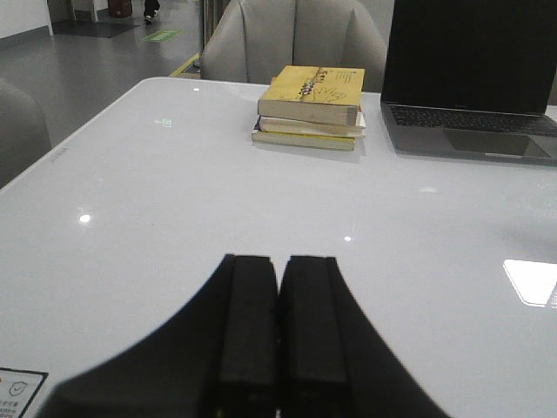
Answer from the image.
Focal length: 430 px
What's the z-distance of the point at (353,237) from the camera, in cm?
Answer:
From the viewpoint of this photo, the point at (353,237) is 44.4 centimeters away.
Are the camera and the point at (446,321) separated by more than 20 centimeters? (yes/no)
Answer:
Yes
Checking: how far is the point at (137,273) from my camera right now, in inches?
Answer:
Measured from the camera, the point at (137,273) is 15.0 inches away.
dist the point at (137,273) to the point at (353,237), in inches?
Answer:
Measured in 3D, the distance from the point at (137,273) to the point at (353,237) is 8.4 inches.
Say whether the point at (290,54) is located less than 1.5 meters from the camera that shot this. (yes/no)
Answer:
Yes
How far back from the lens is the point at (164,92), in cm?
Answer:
The distance from the camera to the point at (164,92) is 81.8 centimeters.
